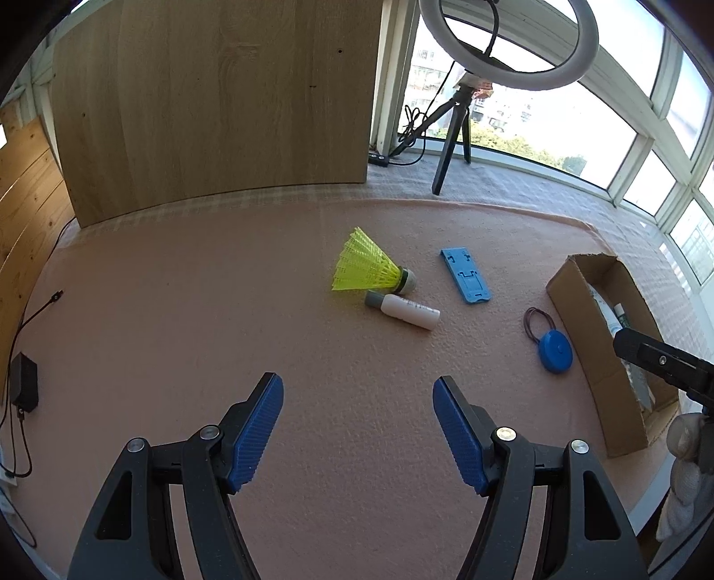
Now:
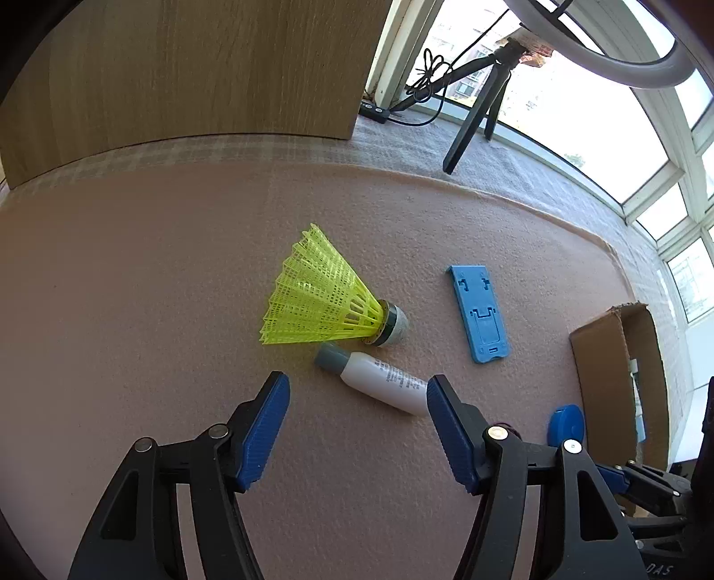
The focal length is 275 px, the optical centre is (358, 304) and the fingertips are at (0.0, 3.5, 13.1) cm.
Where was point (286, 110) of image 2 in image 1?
[320, 167]
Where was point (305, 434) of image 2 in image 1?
[363, 344]
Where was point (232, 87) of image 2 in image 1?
[281, 153]
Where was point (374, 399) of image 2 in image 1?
[403, 321]
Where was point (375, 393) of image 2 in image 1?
[404, 317]
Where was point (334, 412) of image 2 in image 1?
[379, 330]
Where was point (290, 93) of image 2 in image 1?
[321, 155]
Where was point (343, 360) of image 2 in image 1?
[381, 298]
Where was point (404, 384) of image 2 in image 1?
[421, 310]
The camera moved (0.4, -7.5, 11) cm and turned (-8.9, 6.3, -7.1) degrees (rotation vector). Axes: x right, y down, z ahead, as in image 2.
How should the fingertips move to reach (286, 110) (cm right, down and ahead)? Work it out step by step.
Same point in image 1: (320, 167)
Lens distortion: too large to triangulate
Depth by eye ≈ 21.1 cm
Right of the camera ≈ -7.0 cm
Down from the camera ≈ -18.8 cm
From the fingertips = (right, down, depth) - fingertips = (-7.0, -18.8, 21.1) - (0.0, 3.5, 13.1) = (-7.0, -22.3, 8.0) cm
Between the fingers? no
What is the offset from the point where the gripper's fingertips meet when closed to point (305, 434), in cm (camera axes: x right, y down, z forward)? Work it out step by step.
Same point in image 1: (363, 344)
Lens distortion: too large to triangulate
Depth by eye ≈ 13.6 cm
Right of the camera ≈ -2.9 cm
Down from the camera ≈ 7.1 cm
From the fingertips = (right, down, depth) - fingertips = (-2.9, 7.1, 13.6) - (0.0, 3.5, 13.1) = (-2.9, 3.6, 0.5) cm
Between the fingers? no
